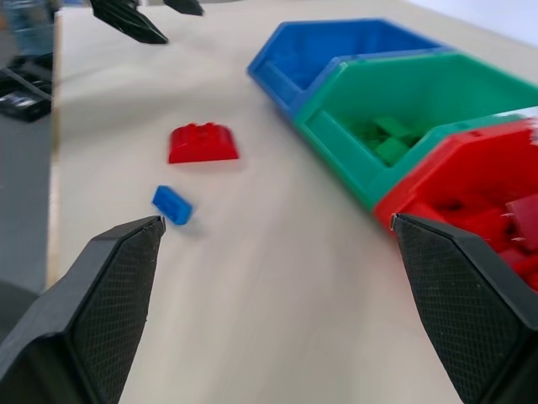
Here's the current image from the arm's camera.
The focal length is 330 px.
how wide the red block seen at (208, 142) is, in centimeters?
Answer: I'd put it at 3.3 cm.
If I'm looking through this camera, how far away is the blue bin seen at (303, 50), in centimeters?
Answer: 37.6 cm from the camera.
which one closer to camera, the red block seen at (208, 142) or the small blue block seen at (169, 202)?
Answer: I'd say the small blue block.
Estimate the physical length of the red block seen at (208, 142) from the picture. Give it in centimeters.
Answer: Estimated 5.5 cm.
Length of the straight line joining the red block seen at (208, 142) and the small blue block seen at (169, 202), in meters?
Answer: It comes to 0.075 m.
